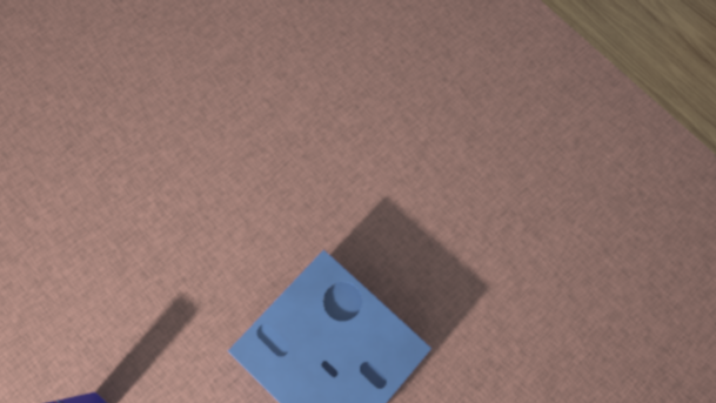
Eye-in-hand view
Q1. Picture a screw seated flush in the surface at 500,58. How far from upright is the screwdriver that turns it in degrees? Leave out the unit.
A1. 0

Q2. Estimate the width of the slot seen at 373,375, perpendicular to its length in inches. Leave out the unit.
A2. 0.5

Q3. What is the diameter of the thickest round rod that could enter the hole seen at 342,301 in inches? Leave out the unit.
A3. 1.5

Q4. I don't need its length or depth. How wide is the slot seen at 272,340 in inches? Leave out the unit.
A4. 0.6

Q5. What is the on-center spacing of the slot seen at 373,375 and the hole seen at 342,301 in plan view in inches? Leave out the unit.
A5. 2.9

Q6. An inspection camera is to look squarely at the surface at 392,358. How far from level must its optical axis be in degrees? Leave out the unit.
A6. 90

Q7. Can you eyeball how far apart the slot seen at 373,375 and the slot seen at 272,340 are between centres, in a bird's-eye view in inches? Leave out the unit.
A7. 3.9

